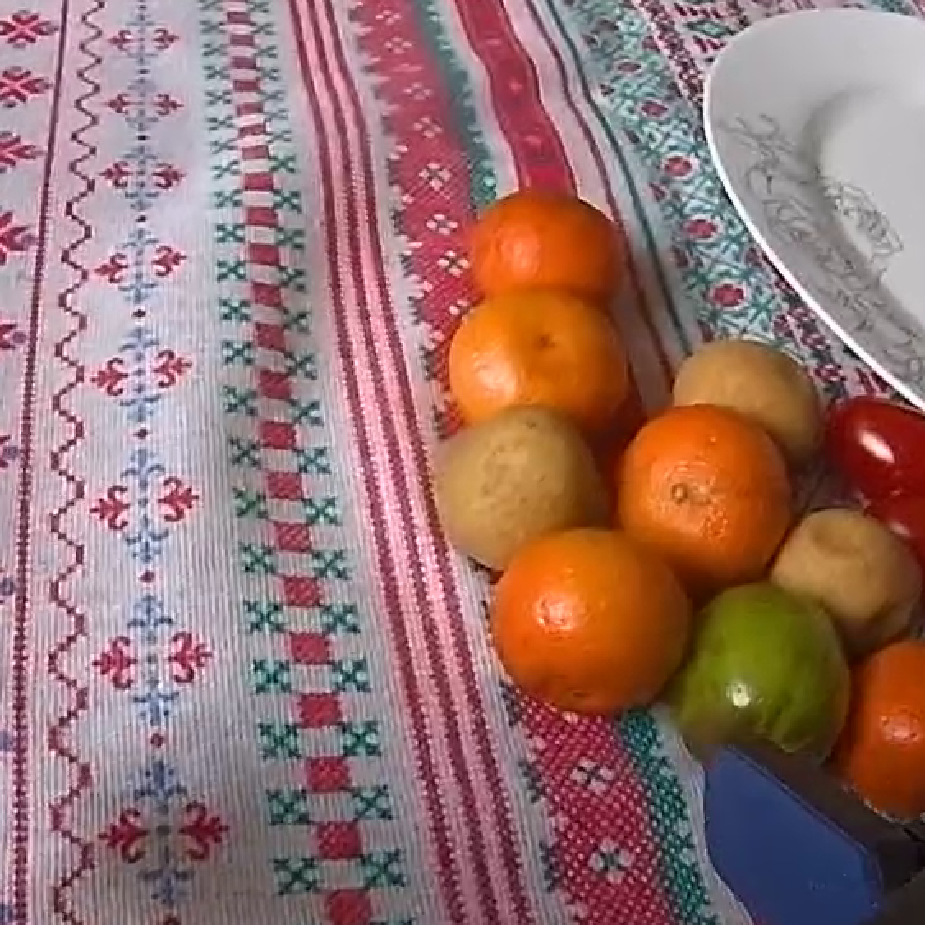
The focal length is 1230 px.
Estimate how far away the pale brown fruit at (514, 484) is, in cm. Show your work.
Real size ≈ 2.7 cm
Edges: (439, 516), (593, 452)
Size in pixels = √((593 − 439)² + (516 − 452)²) = 167 px
Depth = focal length × real size ÷ size in pixels = 1230 × 2.7 ÷ 167 = 19.9 cm
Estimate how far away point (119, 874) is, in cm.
16.7
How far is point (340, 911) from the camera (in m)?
0.168
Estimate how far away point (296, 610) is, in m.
0.201
